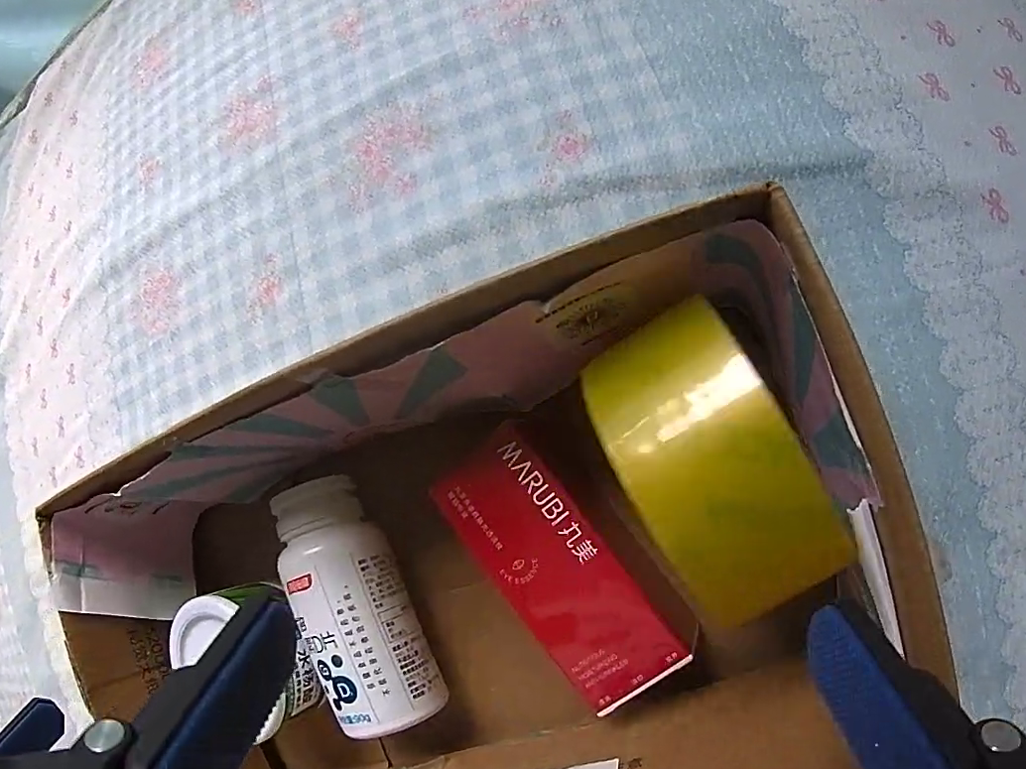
The camera is separated from the yellow tape roll by 14.2 cm.
In reality, the yellow tape roll is 4.3 cm wide.
The longest measurement of the red carton is around 10.1 cm.
